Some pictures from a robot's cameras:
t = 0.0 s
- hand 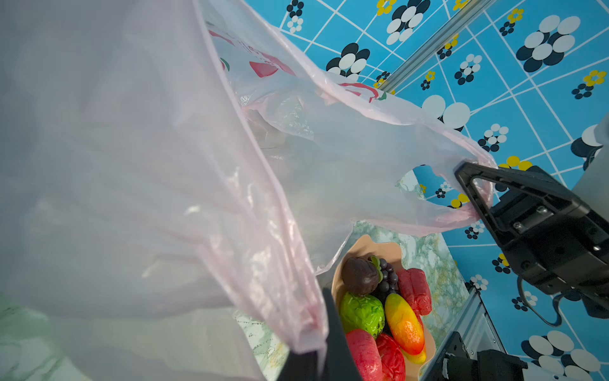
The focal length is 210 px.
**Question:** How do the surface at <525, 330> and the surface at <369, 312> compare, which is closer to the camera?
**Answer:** The surface at <369, 312> sits closer.

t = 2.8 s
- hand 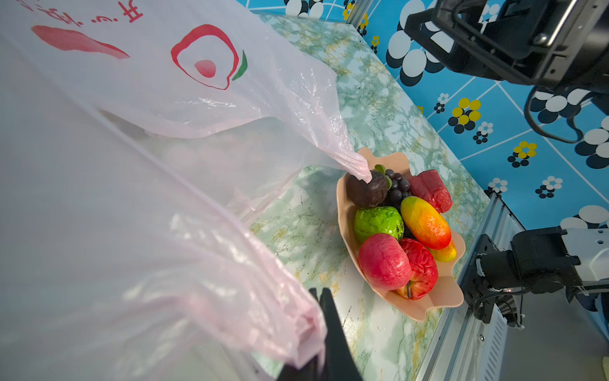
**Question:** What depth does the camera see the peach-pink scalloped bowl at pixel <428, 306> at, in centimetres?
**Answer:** It's 29.4 cm away.

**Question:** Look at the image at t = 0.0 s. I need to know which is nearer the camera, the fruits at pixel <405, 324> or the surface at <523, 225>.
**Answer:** The nearer one is the surface at <523, 225>.

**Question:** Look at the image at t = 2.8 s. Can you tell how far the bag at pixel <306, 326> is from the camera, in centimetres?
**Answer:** Somewhere near 7.0 cm.

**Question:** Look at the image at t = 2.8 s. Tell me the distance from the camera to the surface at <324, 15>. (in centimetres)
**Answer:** It's about 69.4 cm away.

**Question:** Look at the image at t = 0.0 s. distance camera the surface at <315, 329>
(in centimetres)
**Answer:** The depth is 6.9 cm.

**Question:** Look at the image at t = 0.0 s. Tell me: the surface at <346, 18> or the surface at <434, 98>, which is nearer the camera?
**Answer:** The surface at <346, 18>.

